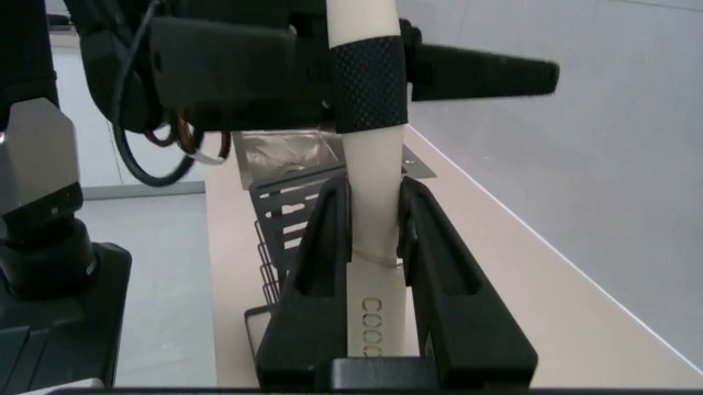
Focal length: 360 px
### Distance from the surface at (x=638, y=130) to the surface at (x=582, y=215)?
Roughly 151 millimeters

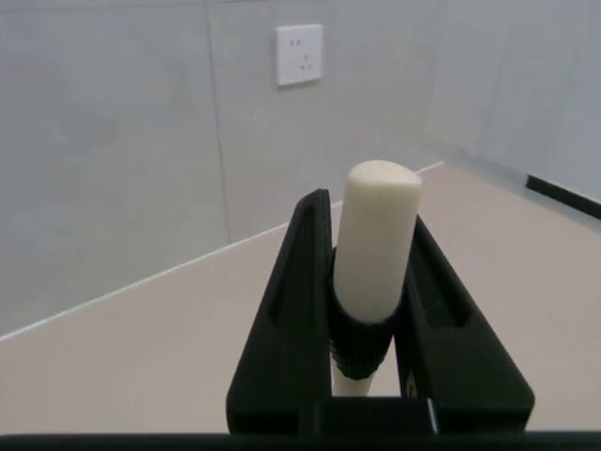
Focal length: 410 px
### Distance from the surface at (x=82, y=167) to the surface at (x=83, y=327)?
Roughly 206 millimeters

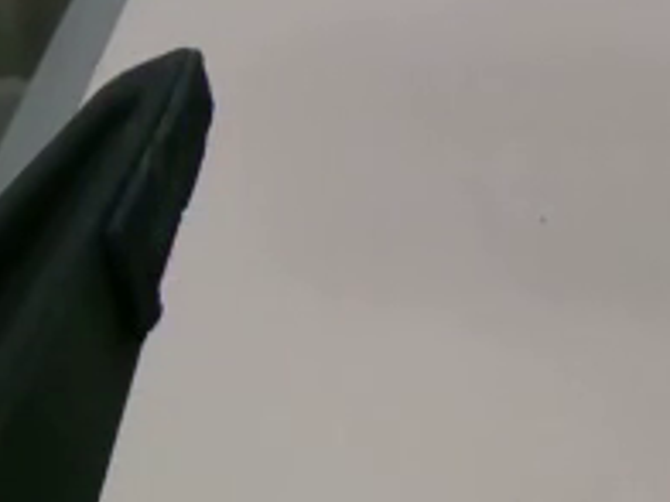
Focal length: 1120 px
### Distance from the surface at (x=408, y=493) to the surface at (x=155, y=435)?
Roughly 76 millimeters

